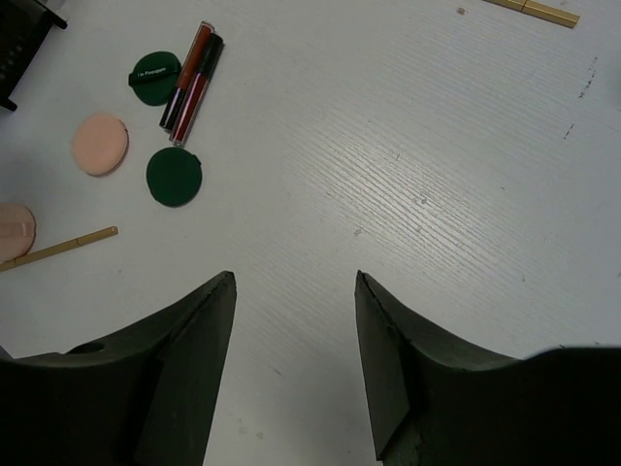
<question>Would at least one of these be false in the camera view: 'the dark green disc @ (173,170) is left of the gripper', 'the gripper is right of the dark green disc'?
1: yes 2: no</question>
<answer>2: no</answer>
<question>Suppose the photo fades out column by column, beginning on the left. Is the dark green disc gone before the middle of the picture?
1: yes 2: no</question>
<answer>1: yes</answer>
